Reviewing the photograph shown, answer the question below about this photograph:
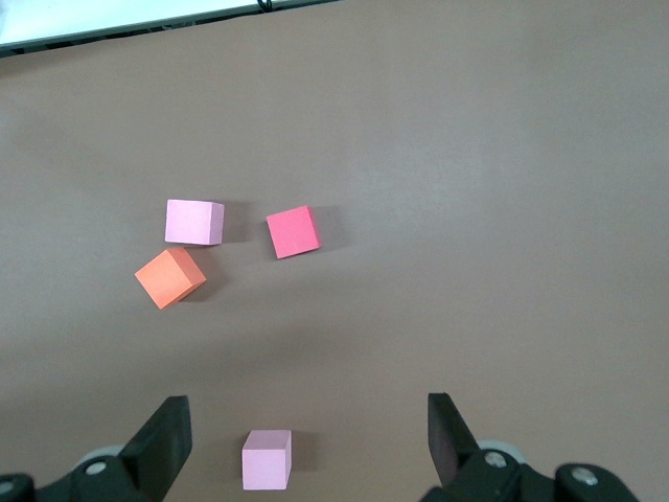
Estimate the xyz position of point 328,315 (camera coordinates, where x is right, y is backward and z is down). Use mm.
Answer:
(-13, -616, 95)

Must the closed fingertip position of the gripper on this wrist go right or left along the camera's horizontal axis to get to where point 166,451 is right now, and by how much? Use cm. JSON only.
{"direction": "left", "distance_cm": 4.3}

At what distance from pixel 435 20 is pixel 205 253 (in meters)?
0.485

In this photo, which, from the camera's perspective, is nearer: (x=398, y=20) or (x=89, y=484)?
(x=89, y=484)

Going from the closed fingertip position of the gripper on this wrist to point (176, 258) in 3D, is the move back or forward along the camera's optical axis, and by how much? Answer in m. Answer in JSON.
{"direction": "forward", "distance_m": 0.399}

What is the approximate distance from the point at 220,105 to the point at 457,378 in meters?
0.546

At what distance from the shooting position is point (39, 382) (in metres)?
0.636

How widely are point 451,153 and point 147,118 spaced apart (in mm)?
459

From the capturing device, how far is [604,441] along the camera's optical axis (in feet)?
1.998

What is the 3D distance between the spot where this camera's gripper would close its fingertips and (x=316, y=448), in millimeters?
525

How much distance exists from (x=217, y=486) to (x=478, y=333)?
474 millimetres

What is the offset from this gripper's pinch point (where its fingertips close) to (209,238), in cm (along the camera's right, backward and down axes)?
(-16.5, -39.6, -7.9)

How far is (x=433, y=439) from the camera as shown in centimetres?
14.2

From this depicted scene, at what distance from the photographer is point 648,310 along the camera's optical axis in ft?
1.954

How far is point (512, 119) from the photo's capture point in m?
0.589

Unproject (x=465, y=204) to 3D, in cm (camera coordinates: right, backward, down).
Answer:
(19.1, -59.9, -7.1)

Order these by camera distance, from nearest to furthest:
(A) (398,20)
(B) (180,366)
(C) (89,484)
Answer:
(C) (89,484)
(A) (398,20)
(B) (180,366)

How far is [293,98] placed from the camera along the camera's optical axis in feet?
1.969

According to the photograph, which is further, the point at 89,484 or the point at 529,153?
the point at 529,153

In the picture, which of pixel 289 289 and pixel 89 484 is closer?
pixel 89 484

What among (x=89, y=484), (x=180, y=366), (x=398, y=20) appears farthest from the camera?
(x=180, y=366)

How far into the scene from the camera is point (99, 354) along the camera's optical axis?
0.631m

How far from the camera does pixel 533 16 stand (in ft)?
1.901

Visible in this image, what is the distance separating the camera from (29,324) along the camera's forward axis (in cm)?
63.2

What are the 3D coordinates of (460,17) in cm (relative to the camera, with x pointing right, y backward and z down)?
(18.0, -58.4, -34.3)

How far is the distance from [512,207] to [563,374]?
26.5 cm

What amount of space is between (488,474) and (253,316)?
549mm
